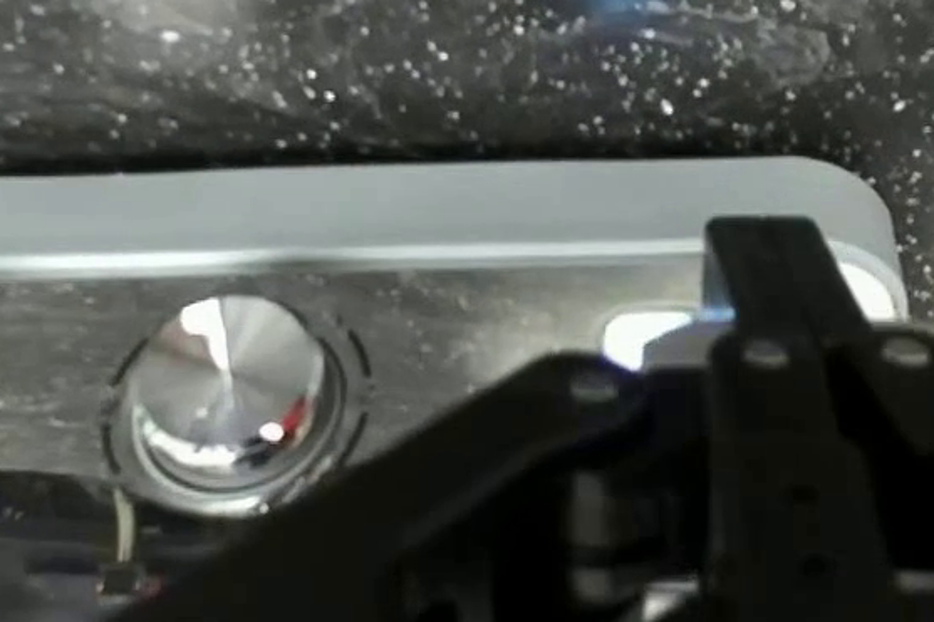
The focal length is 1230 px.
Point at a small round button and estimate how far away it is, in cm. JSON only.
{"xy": [230, 381], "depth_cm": 18.0}
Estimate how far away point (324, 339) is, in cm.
19.0
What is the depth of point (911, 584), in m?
0.097
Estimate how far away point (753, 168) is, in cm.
21.4
